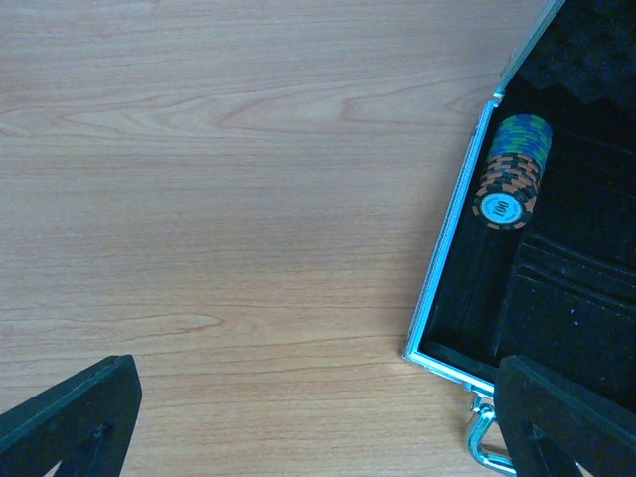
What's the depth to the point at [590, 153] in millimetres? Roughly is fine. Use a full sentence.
The z-distance from the camera to the point at [590, 153] is 284 mm.

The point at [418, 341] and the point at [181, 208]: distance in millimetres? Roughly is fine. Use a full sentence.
The real-world distance between the point at [418, 341] and the point at [181, 208] is approximately 199 mm.

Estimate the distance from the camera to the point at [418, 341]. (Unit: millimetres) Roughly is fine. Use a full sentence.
The depth of the point at [418, 341] is 235 mm.

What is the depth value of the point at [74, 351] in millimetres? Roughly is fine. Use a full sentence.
From the lens, the point at [74, 351] is about 264 mm away.

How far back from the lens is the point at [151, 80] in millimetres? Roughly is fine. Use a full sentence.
From where the picture was taken, the point at [151, 80] is about 346 mm away.

